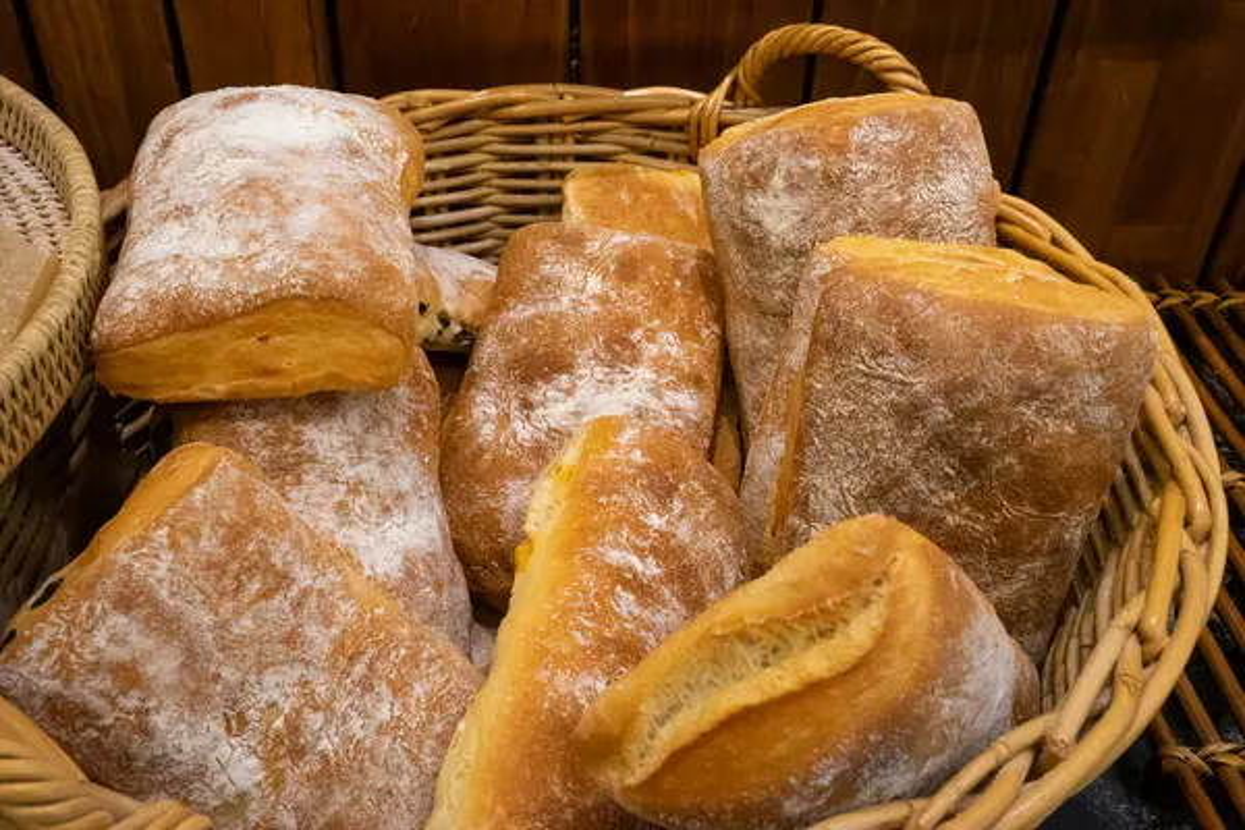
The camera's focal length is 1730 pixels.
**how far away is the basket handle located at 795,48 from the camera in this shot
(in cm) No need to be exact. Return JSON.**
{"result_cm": 85}

